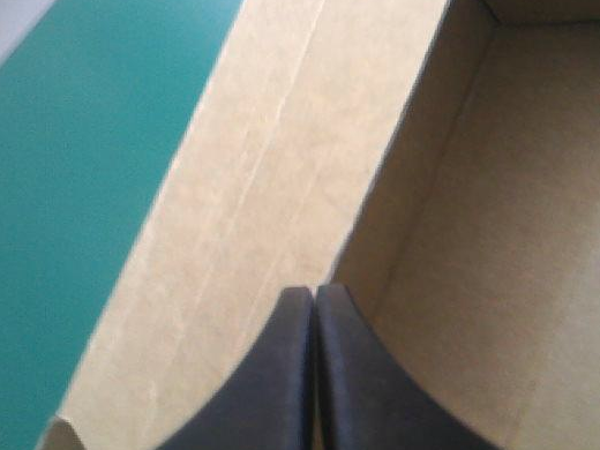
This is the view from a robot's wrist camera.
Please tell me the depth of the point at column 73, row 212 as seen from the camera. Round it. From the lens, the point at column 73, row 212 is about 50 cm away.
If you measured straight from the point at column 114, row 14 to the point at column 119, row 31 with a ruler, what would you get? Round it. The straight-line distance between the point at column 114, row 14 and the point at column 119, row 31 is 2 cm.
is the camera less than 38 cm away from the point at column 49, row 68 no
